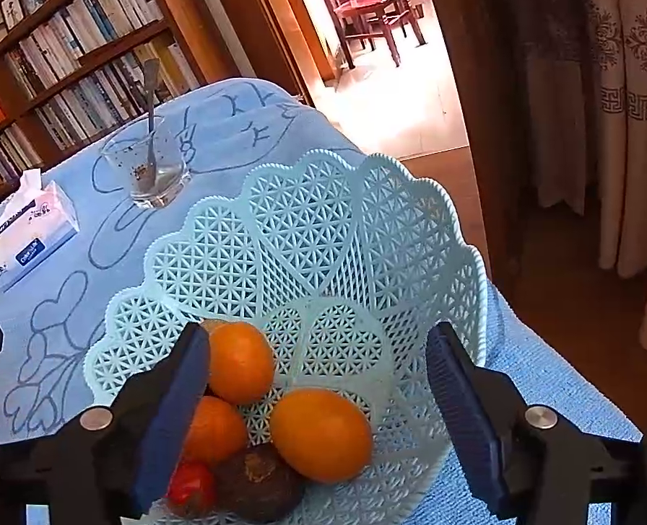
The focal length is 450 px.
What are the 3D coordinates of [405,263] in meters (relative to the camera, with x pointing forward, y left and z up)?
(0.204, -0.038, -0.001)

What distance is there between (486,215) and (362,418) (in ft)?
2.464

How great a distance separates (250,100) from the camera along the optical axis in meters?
0.490

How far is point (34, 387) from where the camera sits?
0.292 m

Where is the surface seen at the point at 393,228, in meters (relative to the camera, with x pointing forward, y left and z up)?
(0.207, -0.033, 0.016)

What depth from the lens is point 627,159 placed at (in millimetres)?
679

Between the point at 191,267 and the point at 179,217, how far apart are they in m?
0.131

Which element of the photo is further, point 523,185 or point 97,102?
point 97,102

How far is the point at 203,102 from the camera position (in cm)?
50.8

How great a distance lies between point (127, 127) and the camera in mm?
556

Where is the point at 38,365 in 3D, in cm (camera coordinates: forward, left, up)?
(30.8, 23.5, -9.2)

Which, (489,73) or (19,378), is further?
(489,73)

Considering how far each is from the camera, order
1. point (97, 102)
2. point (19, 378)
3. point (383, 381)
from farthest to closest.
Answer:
point (97, 102), point (19, 378), point (383, 381)

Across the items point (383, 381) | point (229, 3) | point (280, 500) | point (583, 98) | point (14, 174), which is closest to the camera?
point (280, 500)

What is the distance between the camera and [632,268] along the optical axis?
2.676ft

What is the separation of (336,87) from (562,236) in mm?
1834

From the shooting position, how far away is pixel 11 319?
37.1 centimetres

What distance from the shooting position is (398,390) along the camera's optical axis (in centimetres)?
18.6

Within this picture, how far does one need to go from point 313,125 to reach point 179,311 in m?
0.200

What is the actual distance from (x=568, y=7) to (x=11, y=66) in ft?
5.837

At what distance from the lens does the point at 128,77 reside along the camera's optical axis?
1.256 metres

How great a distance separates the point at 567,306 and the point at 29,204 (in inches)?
39.88

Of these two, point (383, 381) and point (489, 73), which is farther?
point (489, 73)
